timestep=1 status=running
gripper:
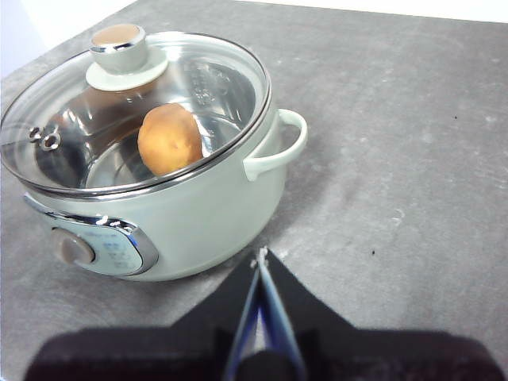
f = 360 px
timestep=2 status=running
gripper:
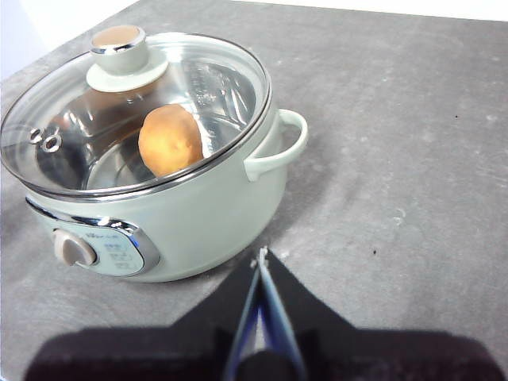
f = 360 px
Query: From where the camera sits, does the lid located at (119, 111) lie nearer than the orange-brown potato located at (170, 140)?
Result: no
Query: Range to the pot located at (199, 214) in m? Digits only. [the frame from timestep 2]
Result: 0.280
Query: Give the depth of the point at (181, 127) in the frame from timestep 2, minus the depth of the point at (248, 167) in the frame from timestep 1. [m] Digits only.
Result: 0.070
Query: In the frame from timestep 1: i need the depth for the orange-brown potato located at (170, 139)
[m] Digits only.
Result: 0.344
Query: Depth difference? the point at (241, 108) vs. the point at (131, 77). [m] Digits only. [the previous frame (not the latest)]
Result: 0.098
